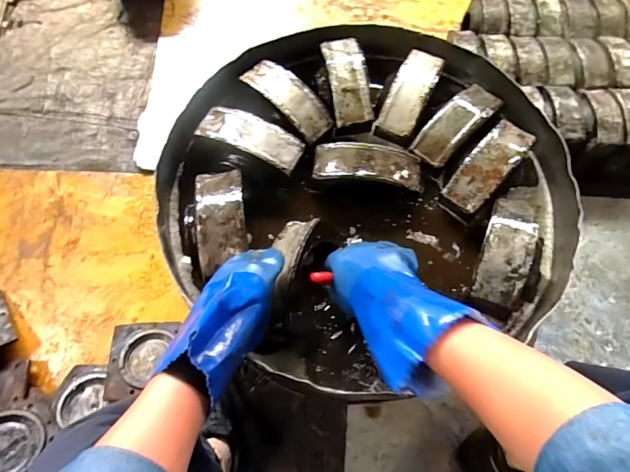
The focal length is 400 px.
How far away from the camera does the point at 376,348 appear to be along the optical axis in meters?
0.368

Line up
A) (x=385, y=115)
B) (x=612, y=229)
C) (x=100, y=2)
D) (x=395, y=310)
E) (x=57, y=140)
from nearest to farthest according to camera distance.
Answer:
1. (x=395, y=310)
2. (x=385, y=115)
3. (x=612, y=229)
4. (x=57, y=140)
5. (x=100, y=2)

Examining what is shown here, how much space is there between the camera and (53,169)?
1.092 m

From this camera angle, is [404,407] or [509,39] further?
[509,39]

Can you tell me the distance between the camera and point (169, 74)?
3.965 ft

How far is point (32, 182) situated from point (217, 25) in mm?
724

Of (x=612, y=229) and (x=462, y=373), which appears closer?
(x=462, y=373)

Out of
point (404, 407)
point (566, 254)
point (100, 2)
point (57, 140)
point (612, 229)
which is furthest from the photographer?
point (100, 2)

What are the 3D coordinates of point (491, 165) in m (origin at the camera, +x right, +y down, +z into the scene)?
(0.250, -0.100, 0.570)

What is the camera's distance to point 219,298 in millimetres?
365

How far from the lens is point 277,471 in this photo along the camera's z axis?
0.759 metres

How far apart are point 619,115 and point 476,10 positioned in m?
0.442

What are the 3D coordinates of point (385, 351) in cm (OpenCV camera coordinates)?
(6.3, 10.3, 35.6)

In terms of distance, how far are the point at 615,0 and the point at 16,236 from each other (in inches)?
66.04

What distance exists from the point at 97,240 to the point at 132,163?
0.234 metres

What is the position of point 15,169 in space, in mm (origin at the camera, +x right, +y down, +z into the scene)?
(-832, -184, 1115)

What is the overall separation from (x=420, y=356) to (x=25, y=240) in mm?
1075

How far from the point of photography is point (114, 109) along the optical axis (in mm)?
1167

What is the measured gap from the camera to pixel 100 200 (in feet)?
3.391

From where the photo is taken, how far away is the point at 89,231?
100.4cm

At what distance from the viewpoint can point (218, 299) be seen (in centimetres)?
36.4

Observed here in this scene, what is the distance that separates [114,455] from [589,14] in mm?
1354

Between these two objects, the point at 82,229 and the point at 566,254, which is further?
the point at 82,229
